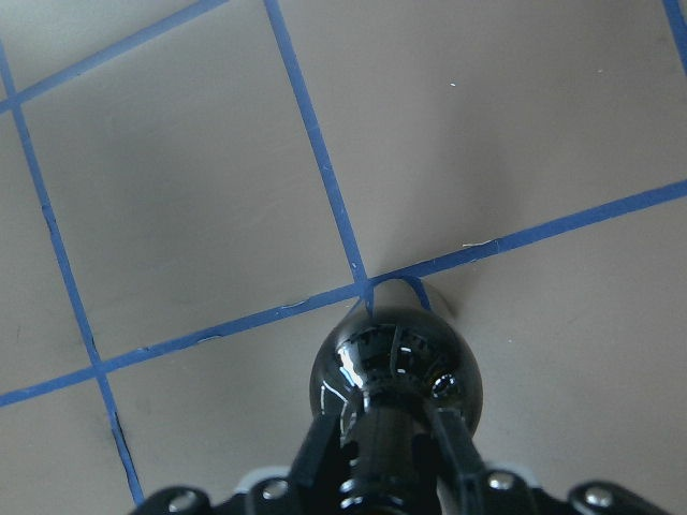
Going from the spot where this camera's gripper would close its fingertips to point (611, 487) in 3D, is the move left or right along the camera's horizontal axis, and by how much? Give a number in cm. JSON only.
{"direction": "right", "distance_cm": 4.6}

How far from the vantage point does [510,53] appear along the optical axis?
0.329m

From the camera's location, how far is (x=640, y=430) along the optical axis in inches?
12.87

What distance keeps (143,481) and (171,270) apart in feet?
0.601

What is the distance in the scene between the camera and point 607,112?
318 millimetres

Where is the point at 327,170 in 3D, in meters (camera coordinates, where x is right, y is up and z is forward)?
(-0.016, 0.062, 0.364)

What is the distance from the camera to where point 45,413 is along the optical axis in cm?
43.9

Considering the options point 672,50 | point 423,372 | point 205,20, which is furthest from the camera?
point 205,20

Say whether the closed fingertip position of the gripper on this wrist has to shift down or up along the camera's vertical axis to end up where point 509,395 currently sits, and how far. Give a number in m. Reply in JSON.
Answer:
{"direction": "down", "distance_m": 0.038}

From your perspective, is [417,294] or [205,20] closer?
[417,294]

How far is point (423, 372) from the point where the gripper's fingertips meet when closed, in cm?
3.8

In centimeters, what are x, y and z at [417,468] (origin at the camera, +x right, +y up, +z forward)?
(1.7, -5.5, 12.6)

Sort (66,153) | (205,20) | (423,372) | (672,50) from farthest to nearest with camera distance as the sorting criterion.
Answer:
(66,153) > (205,20) > (672,50) > (423,372)

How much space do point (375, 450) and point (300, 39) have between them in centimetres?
31.5

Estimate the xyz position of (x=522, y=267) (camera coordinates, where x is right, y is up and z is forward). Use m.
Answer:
(0.117, -0.009, 0.337)

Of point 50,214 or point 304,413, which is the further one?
point 50,214

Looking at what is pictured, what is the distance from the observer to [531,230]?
13.15 inches

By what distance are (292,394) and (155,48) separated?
0.954 ft

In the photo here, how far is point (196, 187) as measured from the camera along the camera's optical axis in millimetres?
389

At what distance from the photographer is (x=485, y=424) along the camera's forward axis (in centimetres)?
35.0

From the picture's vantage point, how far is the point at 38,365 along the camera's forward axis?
437 mm

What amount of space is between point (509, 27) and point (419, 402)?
0.271m

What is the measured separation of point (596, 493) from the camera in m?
0.106

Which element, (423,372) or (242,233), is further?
(242,233)

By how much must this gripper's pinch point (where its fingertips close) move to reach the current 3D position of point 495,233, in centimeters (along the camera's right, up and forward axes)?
(8.9, 7.4, 18.0)

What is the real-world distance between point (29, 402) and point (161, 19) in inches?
13.80

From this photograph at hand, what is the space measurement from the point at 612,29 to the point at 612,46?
0.011 metres
